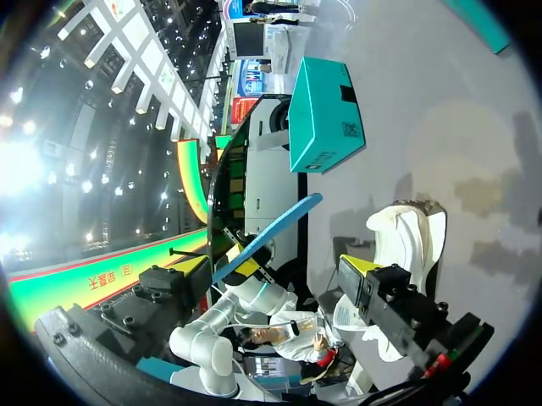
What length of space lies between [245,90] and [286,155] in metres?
5.165

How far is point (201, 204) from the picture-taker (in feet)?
21.183

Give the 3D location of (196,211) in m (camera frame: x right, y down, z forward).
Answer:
(-3.060, 0.665, 6.489)

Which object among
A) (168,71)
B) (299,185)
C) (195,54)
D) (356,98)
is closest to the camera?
(356,98)

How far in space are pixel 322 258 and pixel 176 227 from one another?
7.061 metres

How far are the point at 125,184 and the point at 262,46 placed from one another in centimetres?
658.8

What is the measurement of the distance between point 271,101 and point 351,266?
3154 millimetres

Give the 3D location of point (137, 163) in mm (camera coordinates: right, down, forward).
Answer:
(-4395, -997, 4465)

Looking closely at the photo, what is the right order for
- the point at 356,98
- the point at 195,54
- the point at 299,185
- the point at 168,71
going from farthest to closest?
the point at 195,54 > the point at 168,71 > the point at 299,185 > the point at 356,98

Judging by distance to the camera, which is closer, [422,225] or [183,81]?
[422,225]

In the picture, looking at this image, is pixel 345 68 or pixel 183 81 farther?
pixel 183 81

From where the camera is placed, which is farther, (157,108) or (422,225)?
(157,108)

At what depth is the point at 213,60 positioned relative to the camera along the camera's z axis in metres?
6.340

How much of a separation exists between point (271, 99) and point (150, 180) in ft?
16.078

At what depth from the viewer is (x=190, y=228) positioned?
6613 millimetres

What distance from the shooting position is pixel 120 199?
12.670 ft

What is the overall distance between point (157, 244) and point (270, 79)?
730.2cm

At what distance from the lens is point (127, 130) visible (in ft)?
12.676

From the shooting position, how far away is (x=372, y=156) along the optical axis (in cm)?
37.8

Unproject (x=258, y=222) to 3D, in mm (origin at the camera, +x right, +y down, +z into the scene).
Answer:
(-237, 400, 2608)

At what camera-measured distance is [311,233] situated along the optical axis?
94.7 centimetres

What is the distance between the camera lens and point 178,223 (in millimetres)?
6417

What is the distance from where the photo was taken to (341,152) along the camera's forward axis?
1.566 ft
